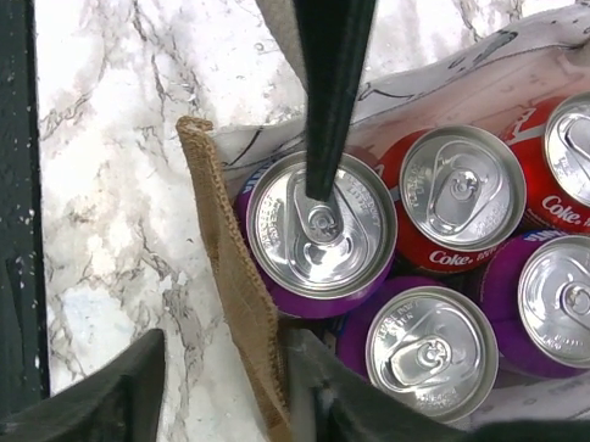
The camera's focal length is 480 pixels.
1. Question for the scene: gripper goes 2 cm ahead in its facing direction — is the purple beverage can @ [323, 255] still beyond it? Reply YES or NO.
YES
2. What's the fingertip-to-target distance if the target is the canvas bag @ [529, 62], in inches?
Approximately 7.3 in.
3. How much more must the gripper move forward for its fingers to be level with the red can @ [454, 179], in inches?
Estimated 2.9 in.
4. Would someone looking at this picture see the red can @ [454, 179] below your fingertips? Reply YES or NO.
NO.
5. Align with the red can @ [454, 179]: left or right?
For the red can @ [454, 179], it's right.
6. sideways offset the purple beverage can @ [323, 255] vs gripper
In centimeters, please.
3.4 cm to the right or so.
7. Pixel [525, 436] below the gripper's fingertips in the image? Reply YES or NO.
YES.
